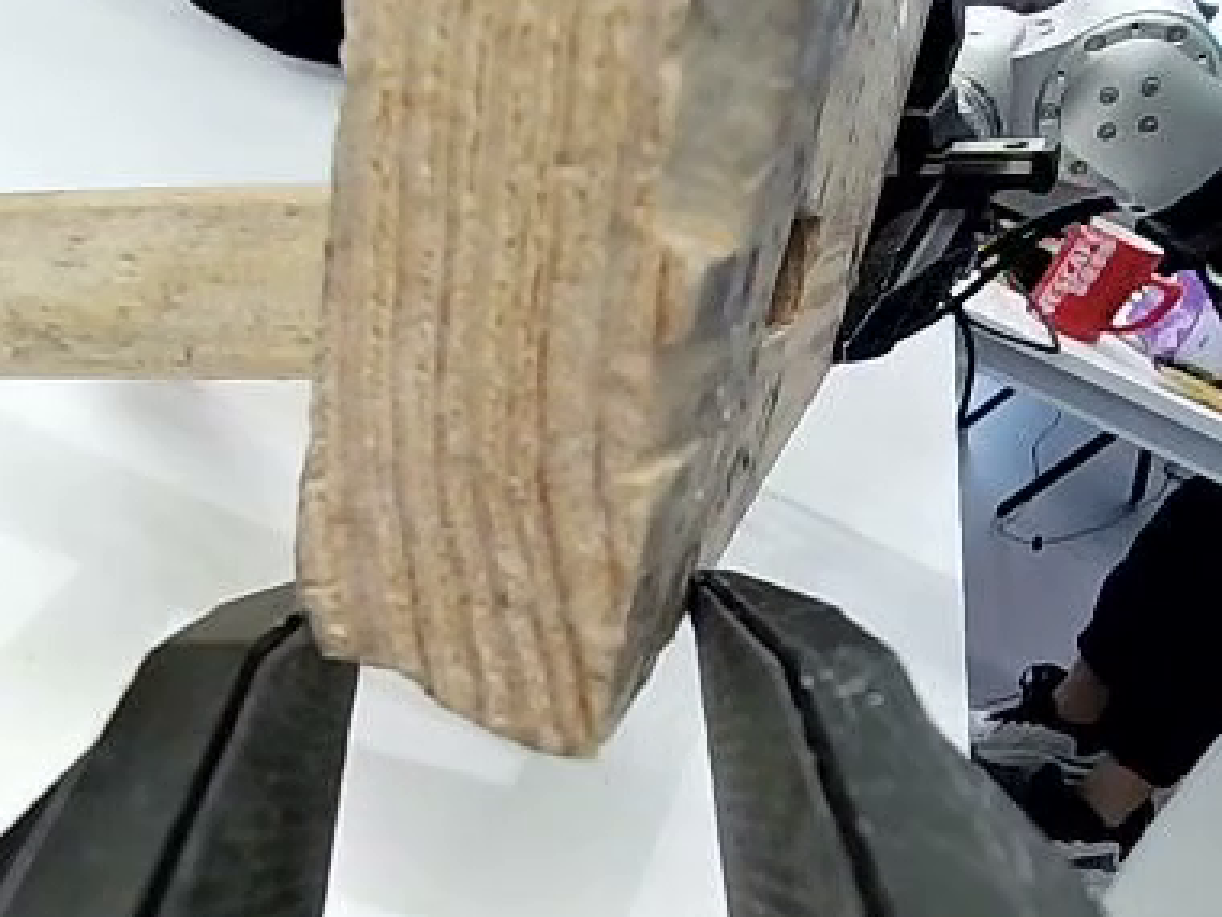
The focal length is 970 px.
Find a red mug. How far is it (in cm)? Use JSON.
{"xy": [1101, 268], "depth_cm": 86.8}
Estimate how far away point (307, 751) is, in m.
0.081
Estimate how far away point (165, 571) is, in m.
0.271
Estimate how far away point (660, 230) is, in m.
0.068
